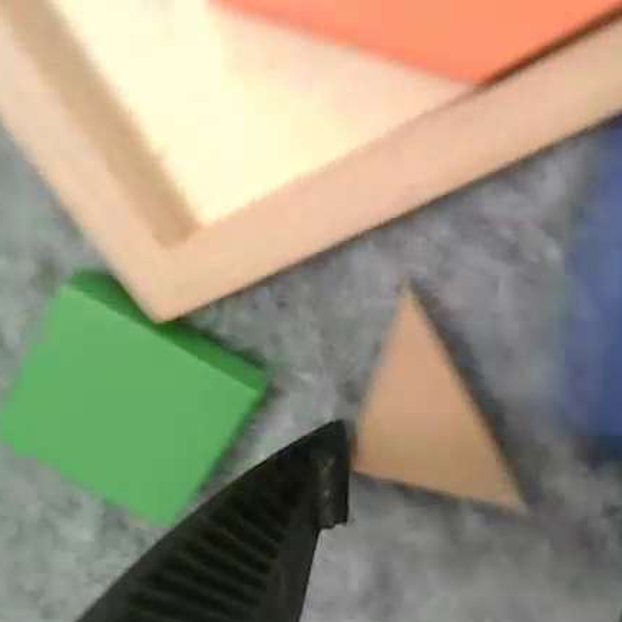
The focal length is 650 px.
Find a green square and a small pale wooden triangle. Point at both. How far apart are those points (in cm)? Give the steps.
Green square: pixel (128, 402), depth ≈ 11.6 cm
Small pale wooden triangle: pixel (424, 436), depth ≈ 11.9 cm
Difference across the image ≈ 5.3 cm
Depth difference = 11.9 − 11.6 = 0.3 cm
Total distance = √(difference across the image² + depth difference²) = √(5.3² + 0.3²) = 5.3 cm
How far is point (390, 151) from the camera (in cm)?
9.4
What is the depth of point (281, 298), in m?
0.114
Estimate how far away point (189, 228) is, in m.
0.107
